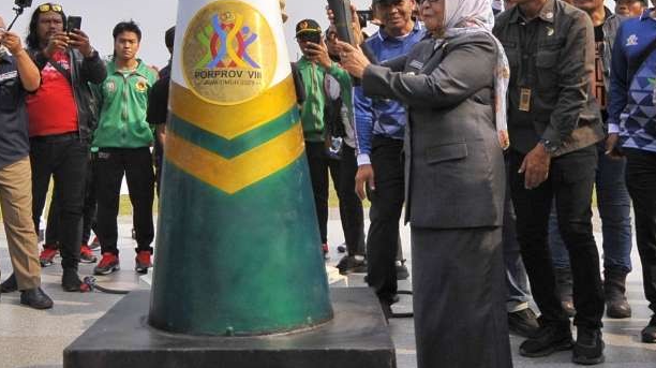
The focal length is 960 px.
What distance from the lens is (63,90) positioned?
22.2ft

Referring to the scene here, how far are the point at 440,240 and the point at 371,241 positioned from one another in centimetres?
176

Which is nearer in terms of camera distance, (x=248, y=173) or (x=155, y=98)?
(x=248, y=173)

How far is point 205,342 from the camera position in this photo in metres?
2.88

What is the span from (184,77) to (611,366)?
273cm

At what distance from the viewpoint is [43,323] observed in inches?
224

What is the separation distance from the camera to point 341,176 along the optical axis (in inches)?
318

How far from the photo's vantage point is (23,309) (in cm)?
615

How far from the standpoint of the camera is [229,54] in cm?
305

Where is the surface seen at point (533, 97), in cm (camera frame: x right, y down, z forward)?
(101, -43, 490)

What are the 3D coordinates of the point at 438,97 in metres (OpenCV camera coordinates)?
(0.41, -0.32, 3.64)

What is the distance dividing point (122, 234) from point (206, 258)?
7677 millimetres

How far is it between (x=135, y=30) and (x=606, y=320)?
13.6 feet

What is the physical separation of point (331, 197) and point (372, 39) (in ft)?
30.0

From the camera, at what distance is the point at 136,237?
7.66 m

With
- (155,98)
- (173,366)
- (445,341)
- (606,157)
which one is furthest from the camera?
(606,157)

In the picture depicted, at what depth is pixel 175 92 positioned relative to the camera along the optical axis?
314cm

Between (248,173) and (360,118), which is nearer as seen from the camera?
(248,173)

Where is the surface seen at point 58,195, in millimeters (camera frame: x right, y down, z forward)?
(-1957, 88, 6852)

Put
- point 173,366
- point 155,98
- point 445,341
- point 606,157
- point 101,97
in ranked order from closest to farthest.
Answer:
point 173,366 < point 445,341 < point 155,98 < point 606,157 < point 101,97

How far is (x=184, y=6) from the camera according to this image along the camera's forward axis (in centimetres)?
314

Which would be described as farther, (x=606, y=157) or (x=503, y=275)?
(x=606, y=157)

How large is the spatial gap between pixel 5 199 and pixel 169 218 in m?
3.45
